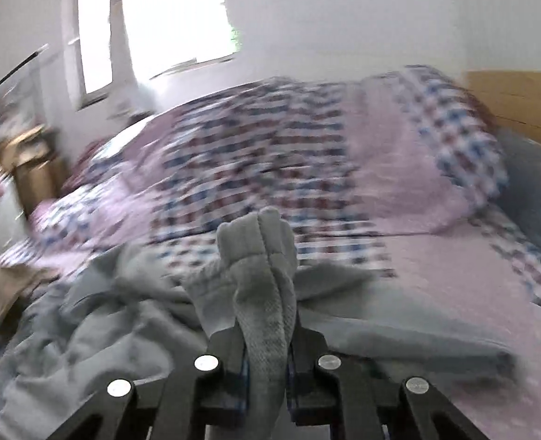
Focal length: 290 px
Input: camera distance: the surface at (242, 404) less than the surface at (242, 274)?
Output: Yes
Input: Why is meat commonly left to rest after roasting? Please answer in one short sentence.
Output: Resting helps the meat retain its juices when it is carved.
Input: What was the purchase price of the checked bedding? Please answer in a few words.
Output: The photo cannot show that.
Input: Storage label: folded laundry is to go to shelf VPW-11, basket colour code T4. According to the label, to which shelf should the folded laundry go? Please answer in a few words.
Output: Shelf VPW-11
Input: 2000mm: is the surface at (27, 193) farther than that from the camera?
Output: No
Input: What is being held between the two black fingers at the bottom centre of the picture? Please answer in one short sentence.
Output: It is a bunched-up piece of grey fabric.
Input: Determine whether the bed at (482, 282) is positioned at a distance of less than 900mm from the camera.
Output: Yes
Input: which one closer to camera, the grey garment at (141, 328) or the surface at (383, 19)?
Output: grey garment at (141, 328)
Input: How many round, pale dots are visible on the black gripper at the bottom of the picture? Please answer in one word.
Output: Four
